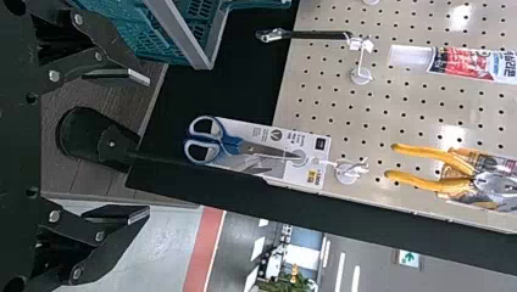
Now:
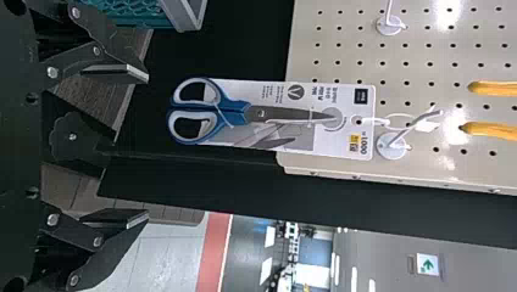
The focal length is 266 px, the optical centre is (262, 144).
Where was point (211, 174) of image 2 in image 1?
[213, 179]
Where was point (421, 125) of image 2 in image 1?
[357, 169]
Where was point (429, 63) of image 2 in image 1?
[385, 112]
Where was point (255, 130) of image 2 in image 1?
[245, 159]
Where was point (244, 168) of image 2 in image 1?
[238, 177]
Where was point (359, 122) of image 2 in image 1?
[316, 162]
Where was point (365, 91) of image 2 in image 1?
[323, 141]
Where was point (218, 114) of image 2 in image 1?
[220, 146]
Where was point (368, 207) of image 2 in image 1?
[326, 215]
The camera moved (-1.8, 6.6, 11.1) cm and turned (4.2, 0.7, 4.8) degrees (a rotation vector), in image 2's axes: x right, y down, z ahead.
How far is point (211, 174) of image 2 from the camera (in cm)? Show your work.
Same point in image 1: (213, 179)
Lens distortion: small
Without the rotation = (213, 179) rotated by (-4.2, -0.7, -4.8) degrees = (213, 203)
Shift in y = 203 - 174 = 29 px
Pixels from centre = 203 - 144 = 59 px
Depth = (focal length × move down - pixels from centre × move ahead) / shift = (266 × 6.6 - 59 × 11.1) / 29 = (1755.6 - 654.9) / 29 = 1100.7 / 29 = 38.0 cm
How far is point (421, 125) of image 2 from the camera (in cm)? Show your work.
Same point in image 1: (357, 169)
Lens distortion: small
Without the rotation = (357, 169) rotated by (-4.2, -0.7, -4.8) degrees = (357, 181)
Shift in x = 357 - 421 = -64 px
Pixels from centre = 357 - 262 = 95 px
Depth = (focal length × move right - pixels from centre × move ahead) / shift = (266 × (-1.8) - 95 × 11.1) / (-64) = (-478.8 - 1054.5) / (-64) = -1533.3 / (-64) = 24.0 cm
